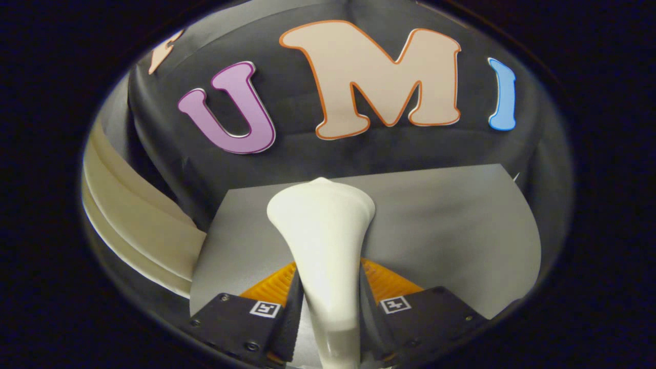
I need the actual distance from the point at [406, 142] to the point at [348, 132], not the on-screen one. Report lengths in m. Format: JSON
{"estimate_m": 0.156}

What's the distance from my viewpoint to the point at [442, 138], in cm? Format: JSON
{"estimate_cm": 36.2}

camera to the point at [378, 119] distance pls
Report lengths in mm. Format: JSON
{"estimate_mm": 335}

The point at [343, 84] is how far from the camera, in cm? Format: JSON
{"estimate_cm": 26.6}

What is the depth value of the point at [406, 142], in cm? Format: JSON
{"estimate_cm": 38.5}

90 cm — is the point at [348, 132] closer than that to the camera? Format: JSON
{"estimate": true}

